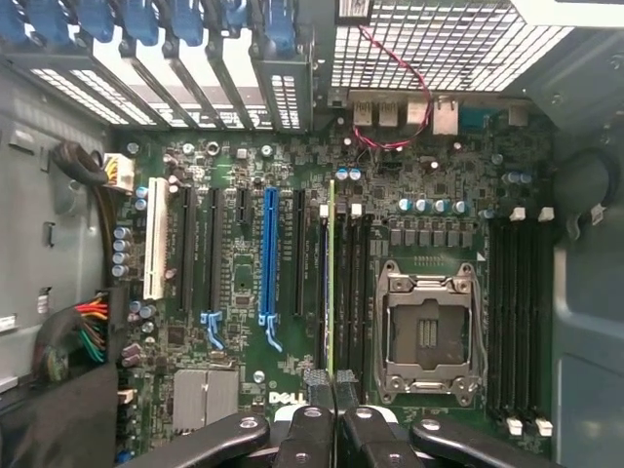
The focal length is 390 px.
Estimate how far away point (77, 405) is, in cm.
21.1
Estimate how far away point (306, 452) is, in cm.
7.7
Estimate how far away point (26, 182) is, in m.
0.206
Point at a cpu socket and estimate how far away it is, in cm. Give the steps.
Pixel: (425, 350)
Opposite edges: (425, 392), (430, 275)
Size in the image = √((430 − 425)² + (392 − 275)²) = 117 px
Physical size ≈ 8.4 cm
Distance from the camera = focal length × physical size ÷ size in the image = 390 × 8.4 ÷ 117 = 28.0 cm
